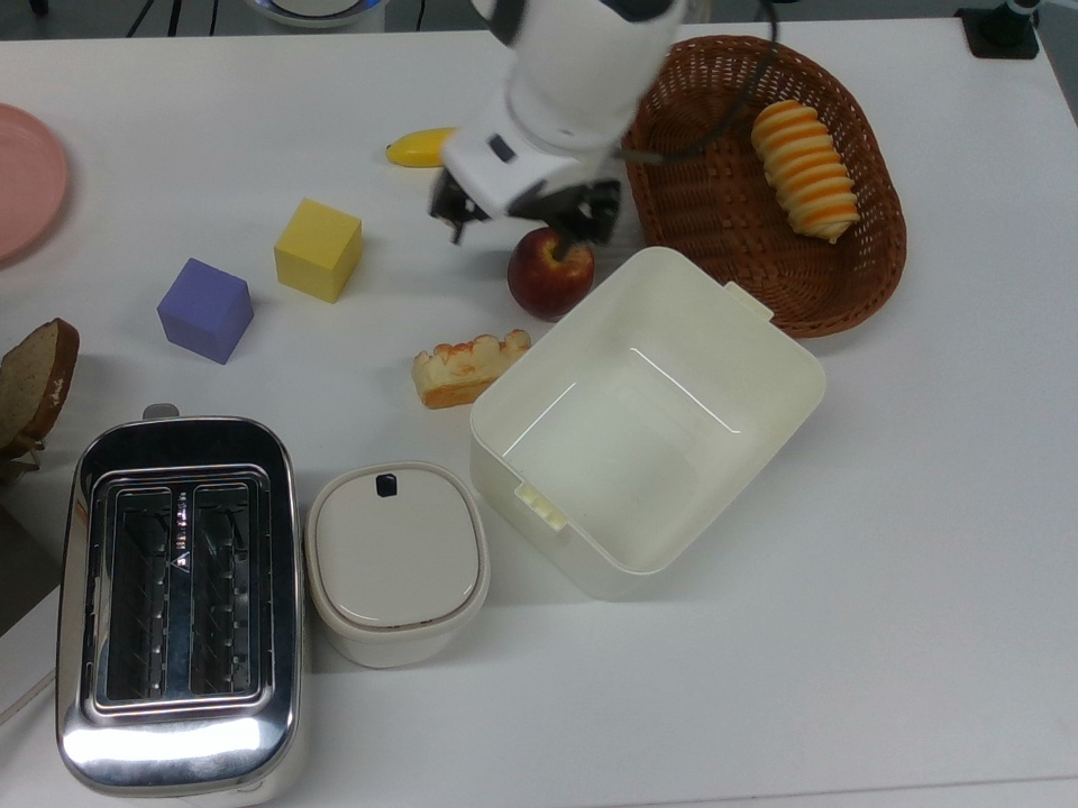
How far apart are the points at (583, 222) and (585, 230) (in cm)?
0.8
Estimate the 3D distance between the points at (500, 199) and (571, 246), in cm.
20.5
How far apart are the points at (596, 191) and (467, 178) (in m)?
0.16
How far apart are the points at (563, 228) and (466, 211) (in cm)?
8.0
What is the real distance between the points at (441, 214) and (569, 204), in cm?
11.7
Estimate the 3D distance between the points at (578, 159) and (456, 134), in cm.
8.4
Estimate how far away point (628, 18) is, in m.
0.55
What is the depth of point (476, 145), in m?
0.68
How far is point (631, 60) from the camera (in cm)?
57.6
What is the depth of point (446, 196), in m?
0.80
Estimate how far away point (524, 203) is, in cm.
74.9
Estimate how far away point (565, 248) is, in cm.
85.5
